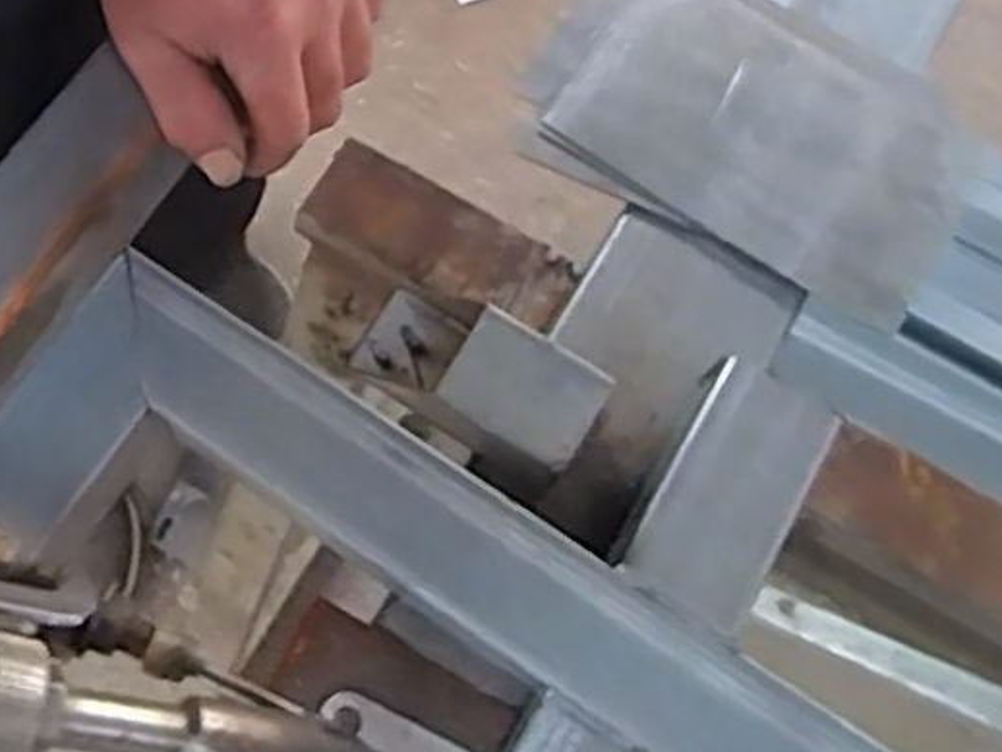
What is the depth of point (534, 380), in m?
0.406
